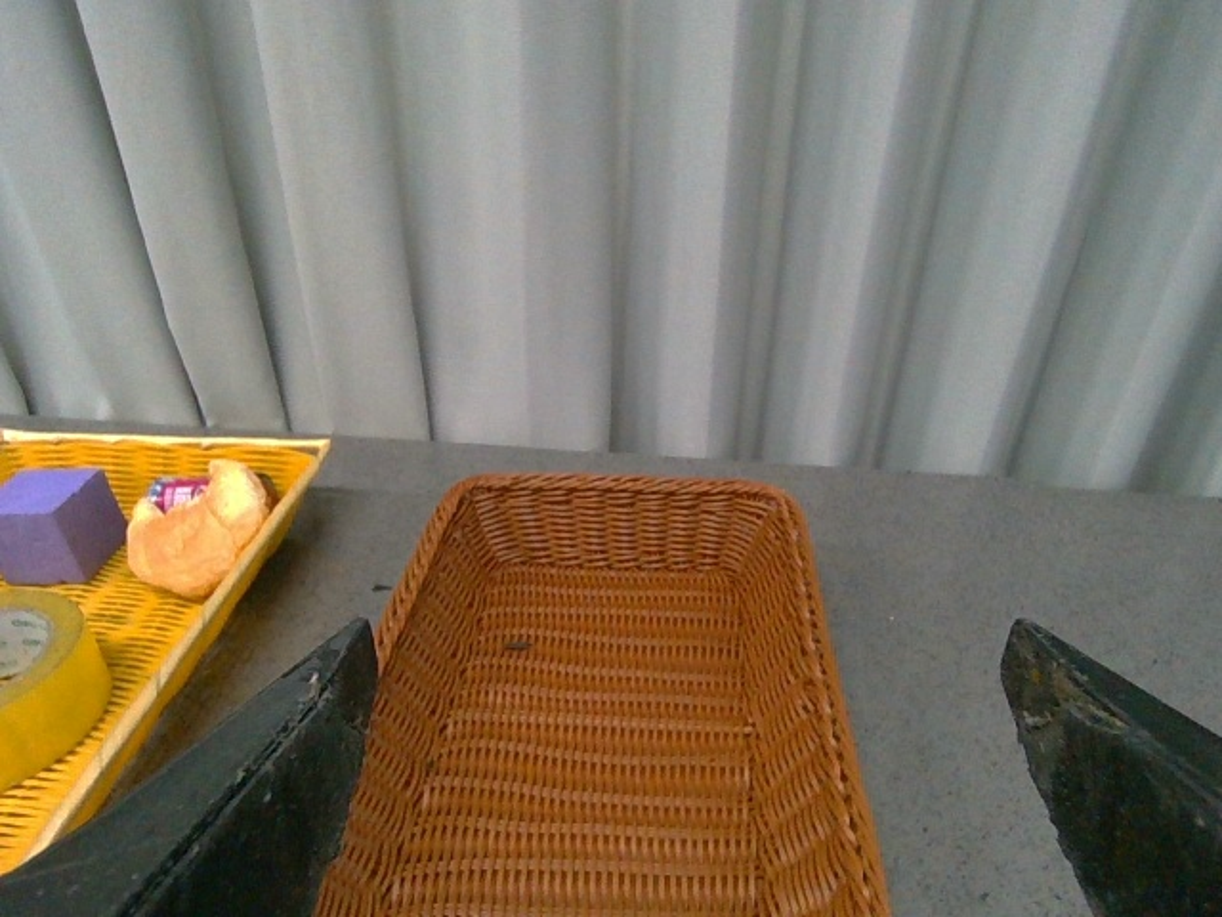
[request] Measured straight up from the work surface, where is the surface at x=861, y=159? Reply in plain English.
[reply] Its height is 26 centimeters.
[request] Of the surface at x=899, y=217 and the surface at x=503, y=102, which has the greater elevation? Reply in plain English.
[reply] The surface at x=503, y=102 is higher.
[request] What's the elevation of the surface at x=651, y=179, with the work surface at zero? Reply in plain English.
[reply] Its height is 24 centimeters.
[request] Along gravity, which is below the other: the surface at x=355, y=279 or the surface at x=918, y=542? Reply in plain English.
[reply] It's the surface at x=918, y=542.
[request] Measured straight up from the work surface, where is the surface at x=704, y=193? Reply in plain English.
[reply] Its height is 24 centimeters.
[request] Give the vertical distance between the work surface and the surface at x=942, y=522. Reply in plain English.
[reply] It's 0 centimeters up.
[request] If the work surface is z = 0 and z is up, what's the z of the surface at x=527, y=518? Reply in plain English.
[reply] It's 5 centimeters up.
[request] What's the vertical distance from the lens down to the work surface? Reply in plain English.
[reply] It's 35 centimeters up.
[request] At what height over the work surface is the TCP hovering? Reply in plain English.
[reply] The drop is 28 centimeters.
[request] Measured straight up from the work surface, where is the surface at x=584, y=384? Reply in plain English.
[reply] It's 7 centimeters up.
